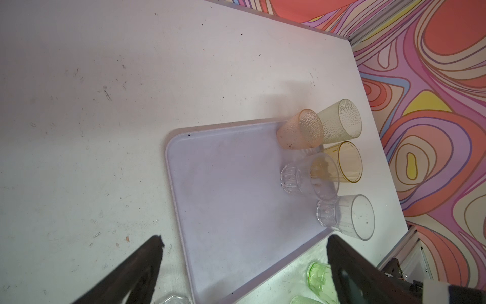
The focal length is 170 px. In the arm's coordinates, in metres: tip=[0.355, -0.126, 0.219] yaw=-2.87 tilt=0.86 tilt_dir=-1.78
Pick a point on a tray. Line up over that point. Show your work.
Tray: pixel (247, 227)
Spot straight below the gripper: (181, 217)
Gap right in the image ≈ 0.120 m
Gap up in the image ≈ -0.021 m
Image right, in the arm's axes = (cos(yaw), sin(yaw)) = (cos(-2.87), sin(-2.87)) = (-0.963, -0.268)
Image up, in the arm's axes = (-sin(yaw), cos(yaw)) = (0.268, -0.963)
Move = gap right × image right + gap up × image up = 0.120 × (-0.963, -0.268) + (-0.021) × (0.268, -0.963) = (-0.121, -0.012) m
Goal = tip + move = (0.355, -0.126) + (-0.121, -0.012) = (0.234, -0.138) m
Length of the move = √((-0.121)² + (-0.012)²) = 0.122 m
Lined up before moving (within 0.02 m)? 0.122 ≥ 0.02, so no
